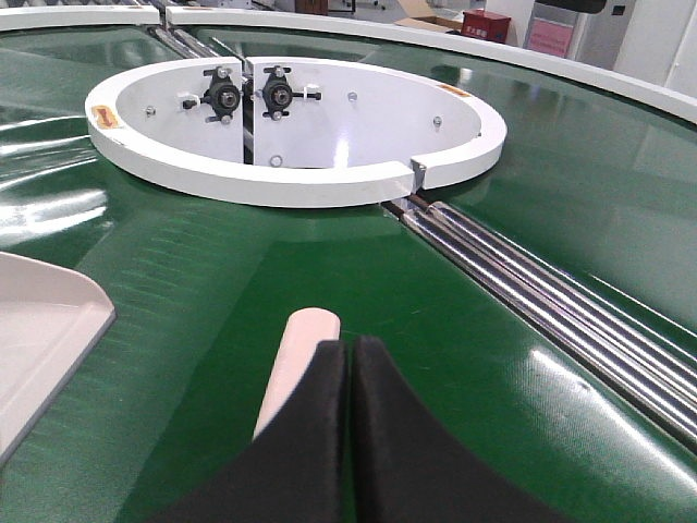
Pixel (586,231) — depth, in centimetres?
roughly 65.8 centimetres

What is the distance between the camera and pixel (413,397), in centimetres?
roughly 9.0 centimetres

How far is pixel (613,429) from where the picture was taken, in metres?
roughly 0.389 metres

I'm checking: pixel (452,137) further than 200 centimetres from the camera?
no

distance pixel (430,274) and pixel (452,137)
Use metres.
roughly 0.503 metres

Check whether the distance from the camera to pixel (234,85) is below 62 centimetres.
no

